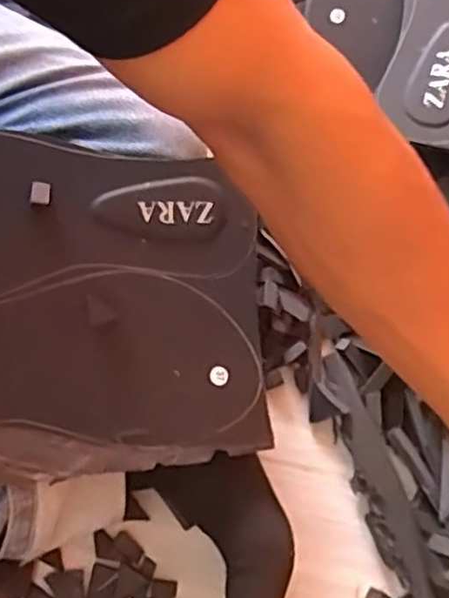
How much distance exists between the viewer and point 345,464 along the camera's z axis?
0.51 metres

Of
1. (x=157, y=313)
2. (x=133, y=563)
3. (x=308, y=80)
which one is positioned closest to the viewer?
(x=308, y=80)

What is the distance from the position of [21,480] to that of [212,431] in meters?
0.11

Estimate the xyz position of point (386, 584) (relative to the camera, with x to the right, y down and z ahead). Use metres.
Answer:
(0.106, 0.187, 0.494)

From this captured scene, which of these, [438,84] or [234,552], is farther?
[438,84]

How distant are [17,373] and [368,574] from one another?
0.28 m

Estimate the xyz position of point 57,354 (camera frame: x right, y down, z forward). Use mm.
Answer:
(-97, 32, 388)

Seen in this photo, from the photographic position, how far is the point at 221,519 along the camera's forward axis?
42.8cm

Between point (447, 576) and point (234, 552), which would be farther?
point (447, 576)

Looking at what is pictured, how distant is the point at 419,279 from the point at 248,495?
19.3 cm

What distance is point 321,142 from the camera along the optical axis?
265 mm

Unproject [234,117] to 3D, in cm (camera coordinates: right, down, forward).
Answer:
(0.4, -7.3, 26.2)

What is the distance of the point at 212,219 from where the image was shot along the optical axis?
1.326ft

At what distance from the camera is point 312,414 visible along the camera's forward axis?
0.51 metres

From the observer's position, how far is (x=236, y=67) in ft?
0.80

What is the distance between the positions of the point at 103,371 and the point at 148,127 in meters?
0.15

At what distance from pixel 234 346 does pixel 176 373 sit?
1.52 inches

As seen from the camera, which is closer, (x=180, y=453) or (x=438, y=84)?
(x=180, y=453)

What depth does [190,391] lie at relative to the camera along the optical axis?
406mm

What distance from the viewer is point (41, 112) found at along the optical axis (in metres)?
0.40

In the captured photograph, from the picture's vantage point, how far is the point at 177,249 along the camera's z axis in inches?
15.82

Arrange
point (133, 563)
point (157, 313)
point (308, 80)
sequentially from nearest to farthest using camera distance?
1. point (308, 80)
2. point (157, 313)
3. point (133, 563)

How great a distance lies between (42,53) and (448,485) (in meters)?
0.38
